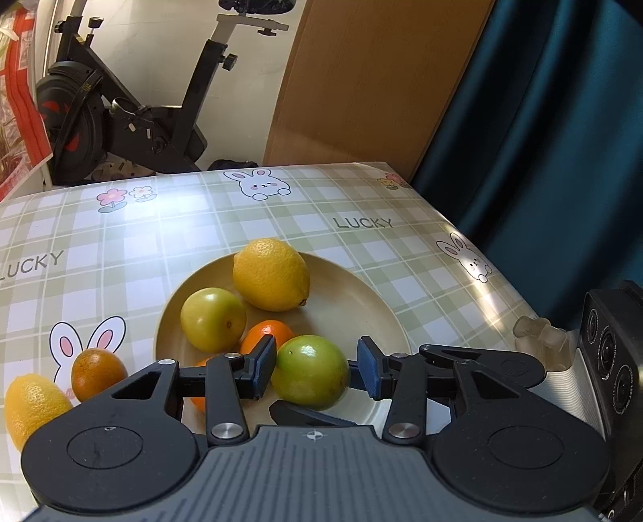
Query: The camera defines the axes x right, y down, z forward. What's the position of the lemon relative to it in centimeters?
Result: (-3.1, 0.2, 21.6)
